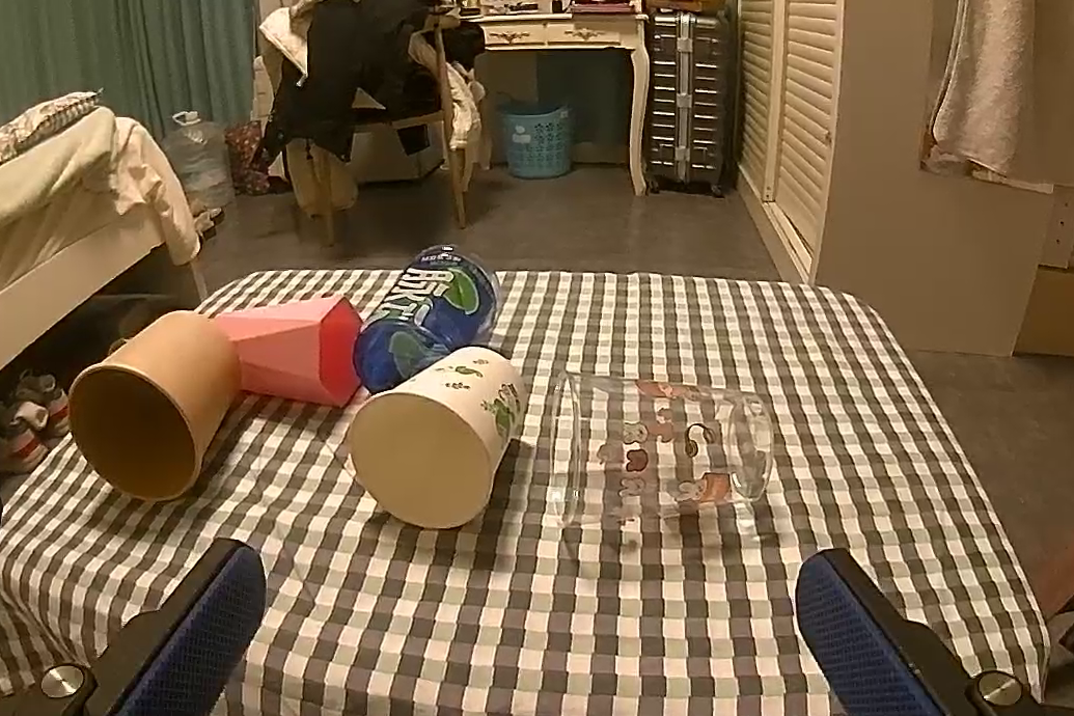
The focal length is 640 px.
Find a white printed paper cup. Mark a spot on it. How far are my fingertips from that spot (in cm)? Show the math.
Where the fingertips would meet: at (539, 540), depth ≈ 12.9 cm
White printed paper cup: at (427, 445), depth ≈ 28.2 cm
Ahead = object depth - fingertip depth = 28.2 - 12.9 = 15.3 cm
Right of the fingertips ≈ -4.9 cm
Down from the fingertips ≈ 0.0 cm
Total distance = sqrt(ahead^2 + right^2 + down^2) = sqrt(15.3^2 + (-4.9)^2 + 0.0^2) = 16.1 cm
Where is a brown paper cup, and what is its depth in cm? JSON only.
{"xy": [149, 408], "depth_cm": 35.8}
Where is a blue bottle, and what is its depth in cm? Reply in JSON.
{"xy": [438, 305], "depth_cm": 36.9}
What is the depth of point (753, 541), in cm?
28.7
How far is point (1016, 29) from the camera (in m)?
0.886
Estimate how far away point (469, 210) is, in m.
2.325
